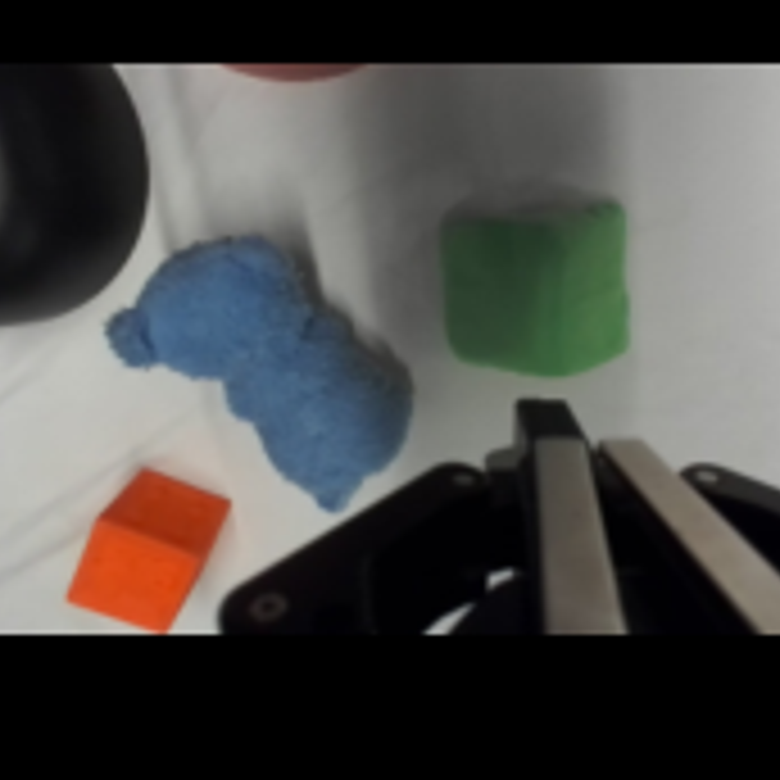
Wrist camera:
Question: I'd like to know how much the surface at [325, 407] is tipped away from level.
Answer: 25 deg

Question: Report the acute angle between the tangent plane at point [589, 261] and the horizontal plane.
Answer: 38 deg

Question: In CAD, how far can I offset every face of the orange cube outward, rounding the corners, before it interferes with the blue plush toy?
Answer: 6.3 cm

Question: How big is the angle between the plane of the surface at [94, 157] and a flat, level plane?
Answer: 52 deg

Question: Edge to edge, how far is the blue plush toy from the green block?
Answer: 3.0 cm

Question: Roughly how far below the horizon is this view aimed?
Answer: 70 deg

